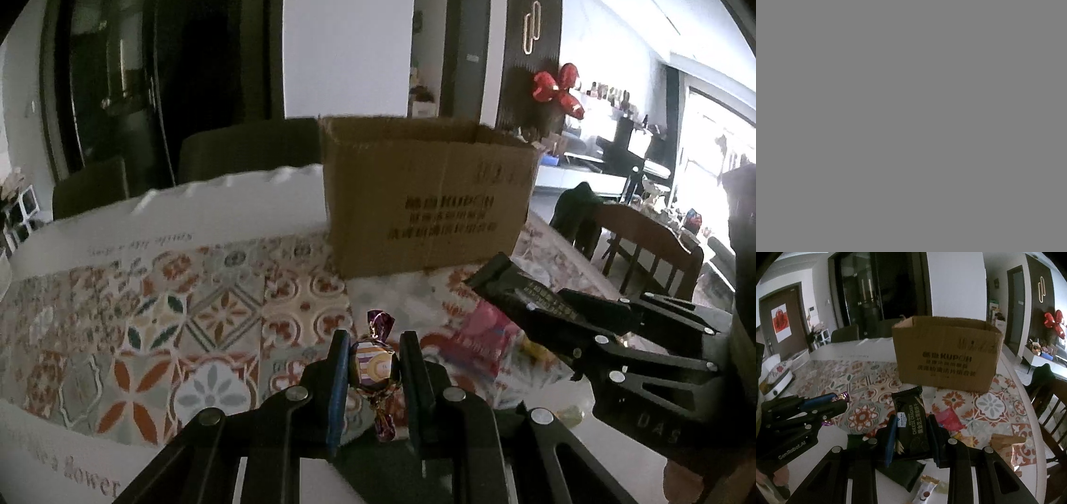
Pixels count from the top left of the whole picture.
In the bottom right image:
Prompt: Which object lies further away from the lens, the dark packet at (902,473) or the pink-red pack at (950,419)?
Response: The pink-red pack.

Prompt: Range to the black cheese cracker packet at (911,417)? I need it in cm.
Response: 11.2 cm.

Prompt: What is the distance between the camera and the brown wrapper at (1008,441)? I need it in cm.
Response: 12.9 cm.

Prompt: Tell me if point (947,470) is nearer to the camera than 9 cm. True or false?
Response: False.

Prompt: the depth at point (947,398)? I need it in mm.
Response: 273 mm.

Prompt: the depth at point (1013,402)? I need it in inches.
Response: 9.0 in.

